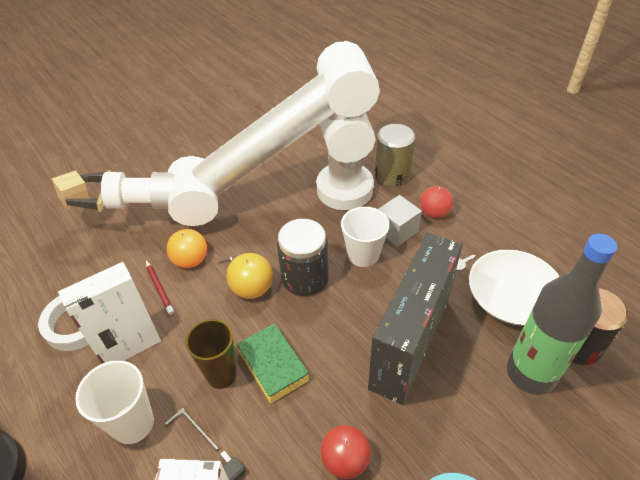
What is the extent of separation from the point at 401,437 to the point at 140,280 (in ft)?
1.734

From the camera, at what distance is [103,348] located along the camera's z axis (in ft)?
2.695

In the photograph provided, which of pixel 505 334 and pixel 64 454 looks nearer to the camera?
pixel 64 454

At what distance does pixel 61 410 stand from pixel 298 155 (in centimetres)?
67.9

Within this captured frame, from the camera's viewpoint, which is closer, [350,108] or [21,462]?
[21,462]

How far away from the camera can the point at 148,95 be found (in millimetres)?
1371

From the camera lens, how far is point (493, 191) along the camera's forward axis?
1.105 m

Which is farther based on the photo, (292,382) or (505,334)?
(505,334)

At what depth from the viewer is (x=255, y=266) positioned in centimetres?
89.9

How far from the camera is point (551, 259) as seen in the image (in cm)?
98.2

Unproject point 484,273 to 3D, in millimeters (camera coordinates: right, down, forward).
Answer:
(288, 59, 945)

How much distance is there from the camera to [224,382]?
2.676 feet

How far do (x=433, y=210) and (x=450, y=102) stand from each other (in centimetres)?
41.7

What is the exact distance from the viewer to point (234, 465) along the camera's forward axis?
0.734 metres

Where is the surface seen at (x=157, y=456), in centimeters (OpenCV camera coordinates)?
(-23.0, 30.7, 76.5)

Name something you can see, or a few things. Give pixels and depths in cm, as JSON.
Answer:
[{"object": "cup", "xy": [211, 345], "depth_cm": 82.4}]

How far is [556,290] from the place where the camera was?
2.220ft

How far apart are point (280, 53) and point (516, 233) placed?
2.748 ft
